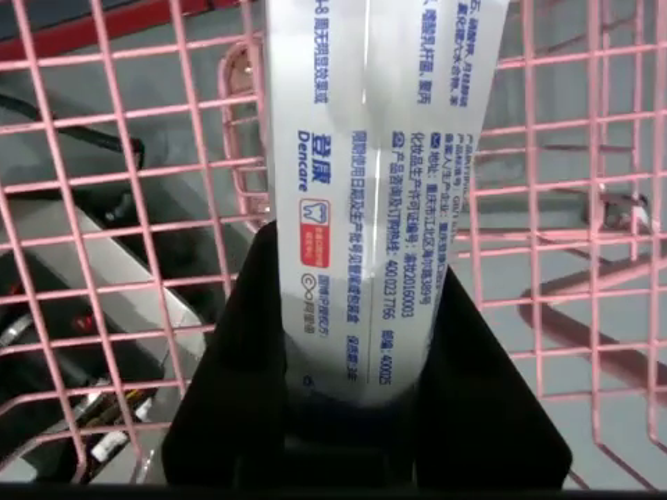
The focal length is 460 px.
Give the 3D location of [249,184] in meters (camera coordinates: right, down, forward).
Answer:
(-0.131, -0.101, 0.692)

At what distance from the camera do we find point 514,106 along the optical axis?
2.370 feet

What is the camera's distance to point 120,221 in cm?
58.1

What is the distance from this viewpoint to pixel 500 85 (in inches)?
28.46

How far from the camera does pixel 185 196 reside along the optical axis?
30.08 inches

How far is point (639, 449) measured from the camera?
2.823 feet

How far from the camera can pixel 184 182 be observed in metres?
0.764

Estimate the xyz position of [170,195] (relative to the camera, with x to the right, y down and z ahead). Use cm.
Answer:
(-28.2, -9.4, 76.3)

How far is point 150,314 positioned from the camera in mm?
575

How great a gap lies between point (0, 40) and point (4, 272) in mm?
370

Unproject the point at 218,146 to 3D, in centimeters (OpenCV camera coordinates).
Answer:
(-19.2, -17.1, 74.2)

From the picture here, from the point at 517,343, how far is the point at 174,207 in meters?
0.650

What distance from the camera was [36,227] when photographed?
552 millimetres

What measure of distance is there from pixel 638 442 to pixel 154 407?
85.1cm

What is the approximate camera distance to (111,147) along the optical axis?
25.82 inches
